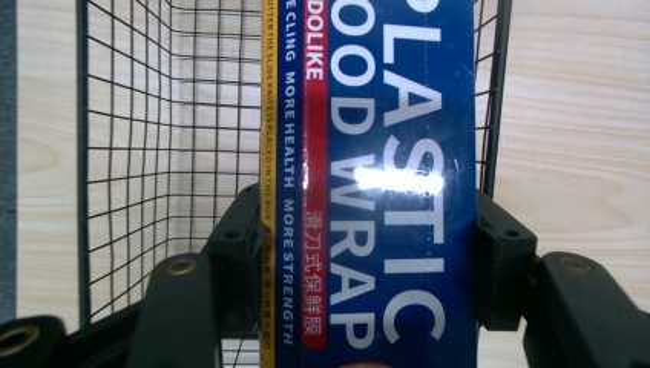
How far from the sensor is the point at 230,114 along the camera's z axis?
191 millimetres

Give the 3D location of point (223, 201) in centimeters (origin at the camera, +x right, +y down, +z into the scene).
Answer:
(-6.0, 1.0, 19.6)

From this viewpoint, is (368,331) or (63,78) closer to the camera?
(368,331)

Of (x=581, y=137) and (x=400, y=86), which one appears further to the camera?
(x=581, y=137)

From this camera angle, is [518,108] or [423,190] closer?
[423,190]

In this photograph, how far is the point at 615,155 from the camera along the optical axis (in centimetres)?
20.2

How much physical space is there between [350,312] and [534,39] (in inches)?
7.90

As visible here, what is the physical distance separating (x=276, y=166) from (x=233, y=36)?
142 millimetres

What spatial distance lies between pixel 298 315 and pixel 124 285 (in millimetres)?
171

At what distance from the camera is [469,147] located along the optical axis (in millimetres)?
79

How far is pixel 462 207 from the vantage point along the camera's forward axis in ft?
0.256

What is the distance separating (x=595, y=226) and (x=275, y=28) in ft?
0.762

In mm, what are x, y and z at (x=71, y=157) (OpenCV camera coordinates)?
(-147, -16, 190)

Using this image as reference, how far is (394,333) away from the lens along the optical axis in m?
0.075

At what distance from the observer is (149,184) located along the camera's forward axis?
19.3 cm

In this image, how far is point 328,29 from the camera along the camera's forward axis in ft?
0.248

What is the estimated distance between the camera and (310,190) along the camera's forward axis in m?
0.074
